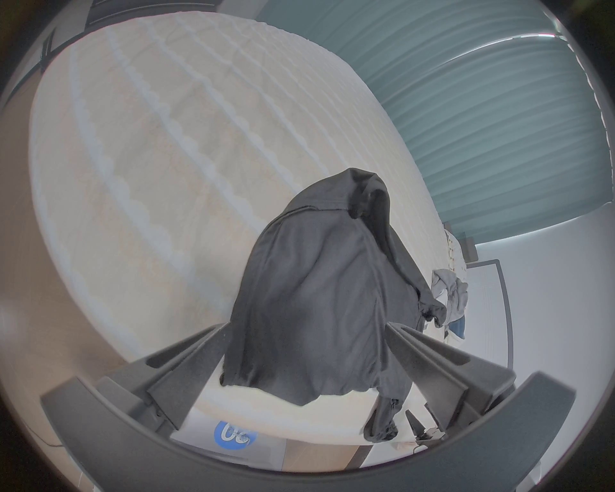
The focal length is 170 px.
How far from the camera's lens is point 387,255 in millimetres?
300

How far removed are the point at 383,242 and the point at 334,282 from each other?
5.47 inches

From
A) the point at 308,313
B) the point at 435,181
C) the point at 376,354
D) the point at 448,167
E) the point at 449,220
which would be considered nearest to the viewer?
the point at 308,313

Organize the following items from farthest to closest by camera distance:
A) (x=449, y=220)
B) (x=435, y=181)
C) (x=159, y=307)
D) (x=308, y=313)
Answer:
(x=449, y=220)
(x=435, y=181)
(x=308, y=313)
(x=159, y=307)

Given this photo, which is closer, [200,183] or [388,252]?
[200,183]

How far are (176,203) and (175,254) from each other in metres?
0.043

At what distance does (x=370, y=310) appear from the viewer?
0.243 metres

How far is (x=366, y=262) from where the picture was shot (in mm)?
258

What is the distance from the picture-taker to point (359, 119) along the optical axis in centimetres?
42.7

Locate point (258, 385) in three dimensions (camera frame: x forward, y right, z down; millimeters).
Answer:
(118, -44, 126)

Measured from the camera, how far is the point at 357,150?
0.342 m

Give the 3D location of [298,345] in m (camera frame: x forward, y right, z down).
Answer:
(0.153, -0.008, 0.102)

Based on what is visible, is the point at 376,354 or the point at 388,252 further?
the point at 388,252

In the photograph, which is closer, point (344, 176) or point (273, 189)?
point (273, 189)

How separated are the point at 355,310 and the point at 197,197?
23.2cm

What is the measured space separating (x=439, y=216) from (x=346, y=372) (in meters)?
1.850

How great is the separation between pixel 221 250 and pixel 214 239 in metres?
0.011

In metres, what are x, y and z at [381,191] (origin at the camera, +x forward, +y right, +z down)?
(0.218, 0.107, -0.076)

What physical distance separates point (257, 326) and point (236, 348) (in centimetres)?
2.5

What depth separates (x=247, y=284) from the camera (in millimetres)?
137

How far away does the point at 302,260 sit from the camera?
177 millimetres

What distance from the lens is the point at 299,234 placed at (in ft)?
0.598

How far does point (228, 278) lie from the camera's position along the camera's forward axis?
132 millimetres
